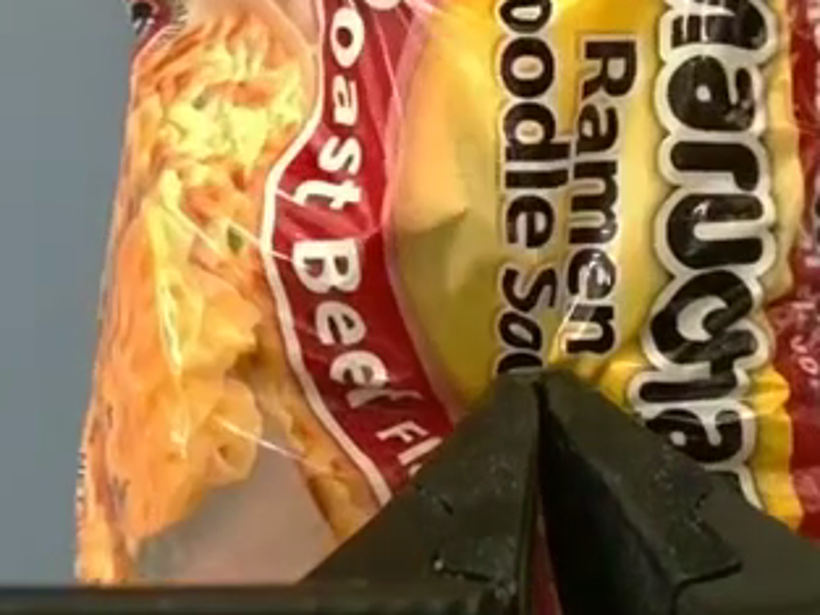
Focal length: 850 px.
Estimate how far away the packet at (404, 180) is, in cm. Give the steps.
Physical size: about 8.3 cm
Endpoints: (119, 190), (818, 166)
Apparent size = sqrt((818 - 119)^2 + (190 - 166)^2) = 699 px
Distance = focal length * physical size / apparent size = 850 * 8.3 / 699 = 10.1 cm
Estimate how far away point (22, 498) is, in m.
0.129
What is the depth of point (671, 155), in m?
0.094
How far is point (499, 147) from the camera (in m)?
0.094
